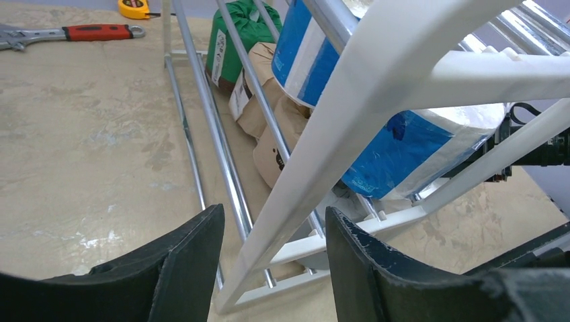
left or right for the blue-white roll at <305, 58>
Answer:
Right.
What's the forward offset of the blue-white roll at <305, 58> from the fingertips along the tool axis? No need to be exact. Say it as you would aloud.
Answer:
Seventeen centimetres.
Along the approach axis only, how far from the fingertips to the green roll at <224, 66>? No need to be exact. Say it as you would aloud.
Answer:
Thirty-six centimetres.
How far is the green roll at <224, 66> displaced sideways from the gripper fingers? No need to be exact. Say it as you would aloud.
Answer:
Left: ten centimetres.
